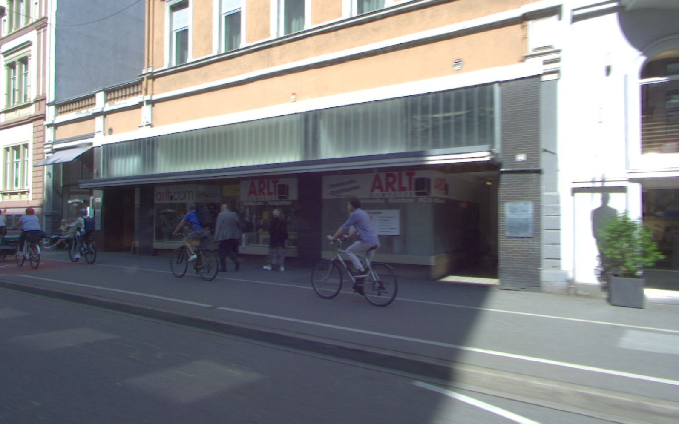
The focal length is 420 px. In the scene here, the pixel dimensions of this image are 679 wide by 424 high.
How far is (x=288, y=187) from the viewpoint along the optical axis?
1201cm

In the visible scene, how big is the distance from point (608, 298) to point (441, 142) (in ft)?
14.8

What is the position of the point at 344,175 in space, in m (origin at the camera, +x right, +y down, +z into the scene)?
(0.14, -0.94, 11.03)

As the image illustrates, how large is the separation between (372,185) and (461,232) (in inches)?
122

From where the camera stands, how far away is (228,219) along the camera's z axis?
36.7 ft

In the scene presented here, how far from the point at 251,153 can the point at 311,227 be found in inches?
155

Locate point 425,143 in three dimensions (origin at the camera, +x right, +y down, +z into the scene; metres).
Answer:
(2.04, -1.56, 9.89)

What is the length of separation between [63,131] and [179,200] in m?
9.00

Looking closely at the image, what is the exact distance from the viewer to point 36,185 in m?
20.1

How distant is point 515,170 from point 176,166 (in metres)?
12.3

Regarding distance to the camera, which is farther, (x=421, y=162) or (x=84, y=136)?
(x=84, y=136)

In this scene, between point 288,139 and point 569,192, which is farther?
point 288,139

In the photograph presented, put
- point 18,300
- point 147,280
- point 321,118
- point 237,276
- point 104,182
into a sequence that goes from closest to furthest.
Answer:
1. point 18,300
2. point 147,280
3. point 237,276
4. point 321,118
5. point 104,182

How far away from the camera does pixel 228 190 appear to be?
1459 cm

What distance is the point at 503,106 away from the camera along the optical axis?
8920 millimetres

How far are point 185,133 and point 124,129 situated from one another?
4029mm

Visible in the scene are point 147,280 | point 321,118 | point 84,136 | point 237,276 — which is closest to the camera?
point 147,280

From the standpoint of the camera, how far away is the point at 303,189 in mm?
11654

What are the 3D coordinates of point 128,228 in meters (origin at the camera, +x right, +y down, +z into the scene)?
(-8.94, 0.66, 17.76)

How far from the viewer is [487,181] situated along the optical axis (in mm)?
14385

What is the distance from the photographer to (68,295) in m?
8.31

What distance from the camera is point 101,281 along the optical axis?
970 cm

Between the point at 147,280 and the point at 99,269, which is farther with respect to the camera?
the point at 99,269
